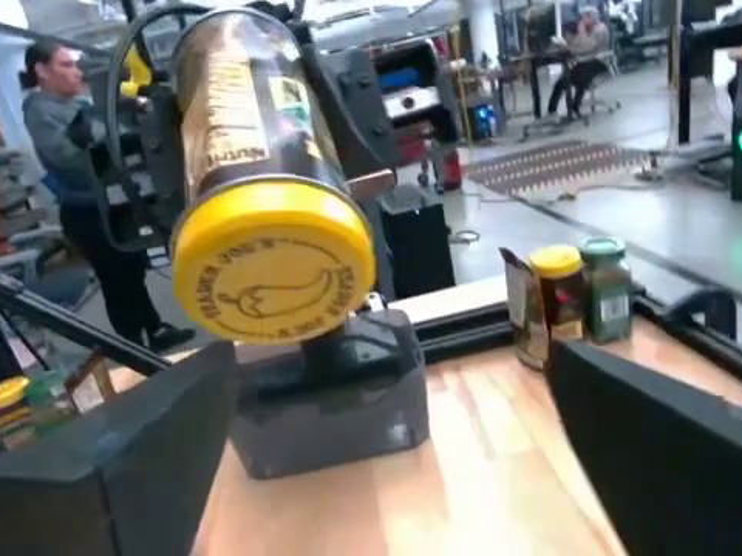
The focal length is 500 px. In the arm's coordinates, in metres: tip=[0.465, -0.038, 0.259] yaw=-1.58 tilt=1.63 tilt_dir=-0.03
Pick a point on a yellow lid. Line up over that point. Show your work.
Yellow lid: pixel (274, 260)
Going straight down, the gripper lands: below the image
Gap right in the image ≈ -0.021 m
Gap up in the image ≈ 0.011 m
Image right, in the arm's axes = (cos(yaw), sin(yaw)) = (cos(-1.58), sin(-1.58)) = (-0.009, -1.000)
Image up, in the arm's axes = (-sin(yaw), cos(yaw)) = (1.000, -0.009)
Move = gap right × image right + gap up × image up = -0.021 × (-0.009, -1.000) + 0.011 × (1.000, -0.009) = (0.011, 0.021) m
Target = tip + move = (0.465, -0.038) + (0.011, 0.021) = (0.476, -0.017) m
Length of the move = √(0.011² + 0.021²) = 0.024 m
Already lined up (within 0.02 m)? 0.024 ≥ 0.02, so no
